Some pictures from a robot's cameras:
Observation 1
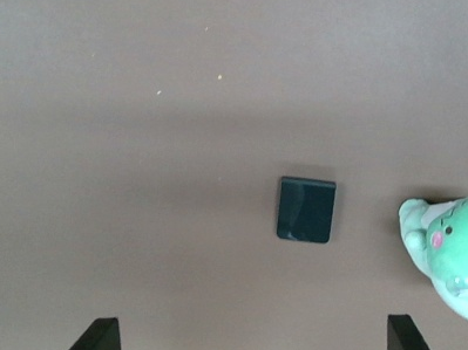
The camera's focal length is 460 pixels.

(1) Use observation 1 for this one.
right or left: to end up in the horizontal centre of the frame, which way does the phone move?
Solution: left
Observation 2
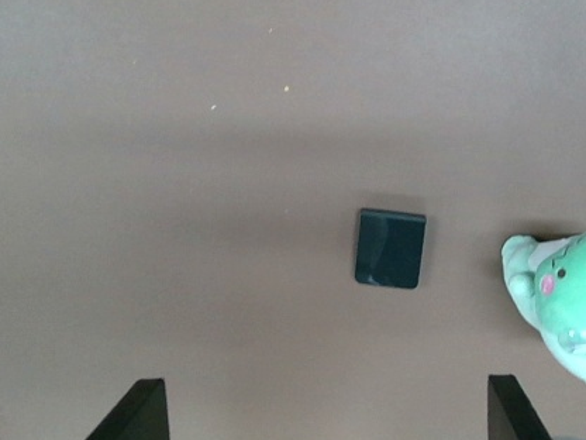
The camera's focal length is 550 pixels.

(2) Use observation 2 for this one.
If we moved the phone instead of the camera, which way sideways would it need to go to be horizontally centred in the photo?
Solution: left
